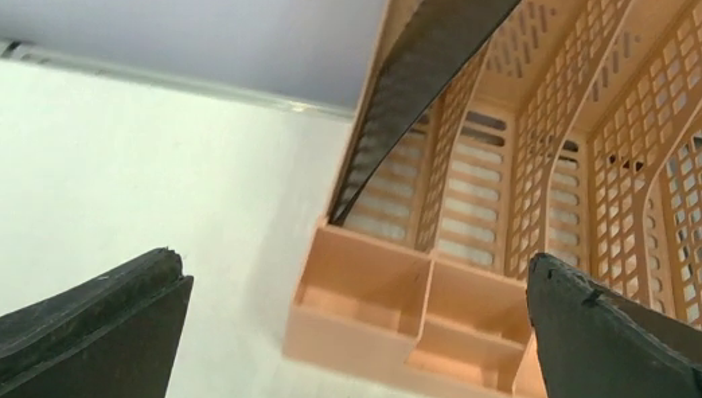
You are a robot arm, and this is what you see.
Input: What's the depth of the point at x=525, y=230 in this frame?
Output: The point at x=525, y=230 sits 0.486 m from the camera.
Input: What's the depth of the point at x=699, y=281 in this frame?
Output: The point at x=699, y=281 sits 0.475 m from the camera.
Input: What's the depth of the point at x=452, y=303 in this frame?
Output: The point at x=452, y=303 sits 0.415 m from the camera.
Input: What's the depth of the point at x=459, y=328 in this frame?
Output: The point at x=459, y=328 sits 0.398 m from the camera.
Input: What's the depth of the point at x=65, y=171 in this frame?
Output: The point at x=65, y=171 sits 0.490 m from the camera.
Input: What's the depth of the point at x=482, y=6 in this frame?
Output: The point at x=482, y=6 sits 0.353 m from the camera.
